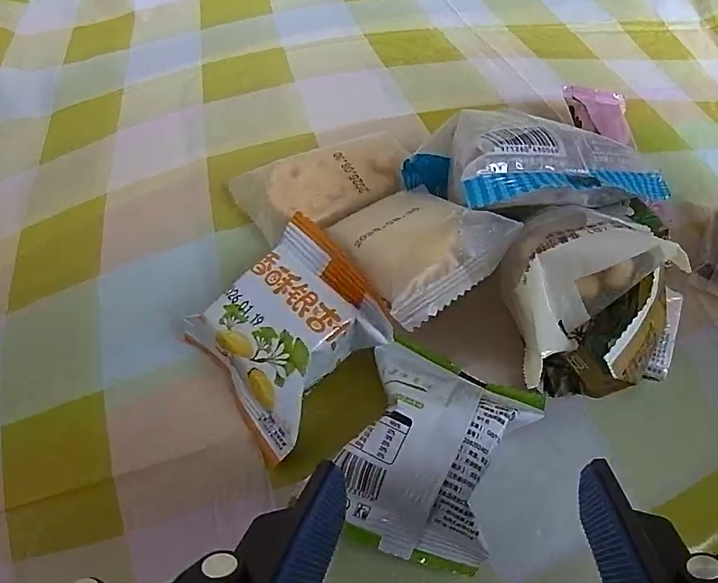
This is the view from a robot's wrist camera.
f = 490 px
Operator: Is the blue-striped bag at (540, 161) nearer the camera than the pink packet at (594, 107) is? Format: JSON
Robot: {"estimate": true}
Operator: depth of the round worktop at (87, 235) relative to the surface at (585, 206), how much more
(Unit: inches) Format: JSON
Robot: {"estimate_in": 2.6}
Operator: camera to the surface at (553, 565) distance pls
(Unit: inches) Format: JSON
Robot: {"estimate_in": 5.1}
Operator: Taking the surface at (119, 308) as the closer one, how much farther is the surface at (138, 106), in inches? Format: JSON
Robot: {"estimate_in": 3.4}
Operator: Is the surface at (168, 96) set back farther from the camera than the surface at (224, 300)? Format: JSON
Robot: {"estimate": true}
